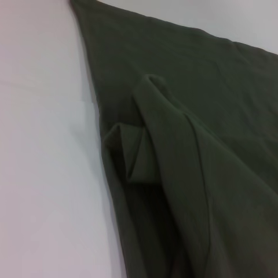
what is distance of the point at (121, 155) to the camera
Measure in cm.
26.4 centimeters
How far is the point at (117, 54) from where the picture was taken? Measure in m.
0.375 meters
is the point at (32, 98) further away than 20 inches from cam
no
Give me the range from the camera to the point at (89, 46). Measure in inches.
14.3 inches
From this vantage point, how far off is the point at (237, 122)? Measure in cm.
37.6 centimeters
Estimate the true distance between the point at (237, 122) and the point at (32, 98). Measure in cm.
21.3 centimeters
